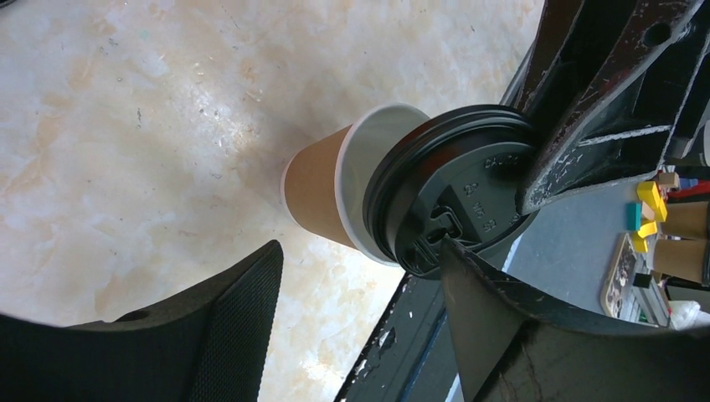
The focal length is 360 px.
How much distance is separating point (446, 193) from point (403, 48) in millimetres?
223

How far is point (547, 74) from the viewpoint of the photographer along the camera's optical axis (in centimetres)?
15.5

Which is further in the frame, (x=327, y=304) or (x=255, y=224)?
(x=327, y=304)

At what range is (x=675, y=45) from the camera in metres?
0.15

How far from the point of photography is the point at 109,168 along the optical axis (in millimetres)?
191

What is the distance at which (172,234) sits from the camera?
8.28 inches

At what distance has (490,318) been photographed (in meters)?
0.09

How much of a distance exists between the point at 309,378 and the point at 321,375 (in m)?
0.01

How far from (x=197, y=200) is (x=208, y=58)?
8.8 cm

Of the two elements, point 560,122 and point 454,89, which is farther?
point 454,89

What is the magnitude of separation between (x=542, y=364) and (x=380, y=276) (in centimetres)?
24.6

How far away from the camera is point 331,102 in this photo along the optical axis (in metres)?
0.28

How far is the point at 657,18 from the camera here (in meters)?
0.13

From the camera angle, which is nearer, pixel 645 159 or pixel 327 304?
pixel 645 159

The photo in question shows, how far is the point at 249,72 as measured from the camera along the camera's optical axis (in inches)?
9.37

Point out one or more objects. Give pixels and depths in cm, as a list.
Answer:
- lid (451, 192): 14.6 cm

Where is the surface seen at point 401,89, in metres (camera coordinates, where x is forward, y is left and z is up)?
(0.322, -0.036, 0.100)

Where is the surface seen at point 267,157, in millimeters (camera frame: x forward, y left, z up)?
(246, 63, 30)
